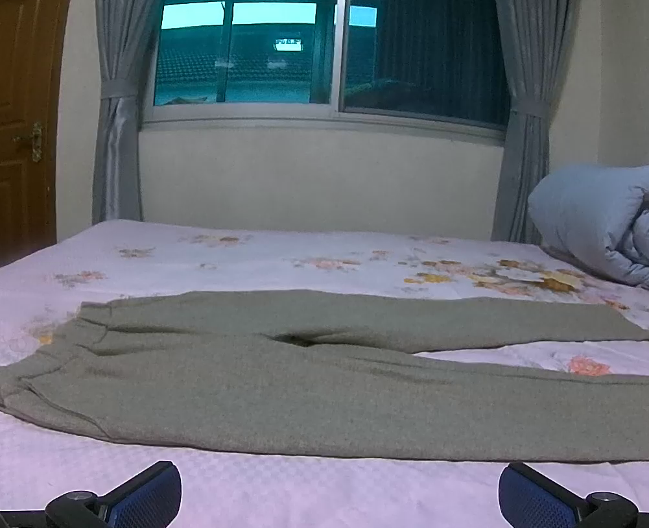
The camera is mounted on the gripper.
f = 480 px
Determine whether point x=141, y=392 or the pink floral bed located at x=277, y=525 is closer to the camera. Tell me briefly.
The pink floral bed located at x=277, y=525 is closer.
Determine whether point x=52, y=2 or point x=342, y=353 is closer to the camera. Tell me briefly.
Point x=342, y=353 is closer.
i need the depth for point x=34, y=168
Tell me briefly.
Somewhere near 1.90 metres.
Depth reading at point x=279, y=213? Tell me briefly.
Depth: 1.99 metres.
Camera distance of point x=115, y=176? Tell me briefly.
Roughly 1.79 metres from the viewpoint.
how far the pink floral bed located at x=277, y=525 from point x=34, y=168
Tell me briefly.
Looks like 2.19 metres.
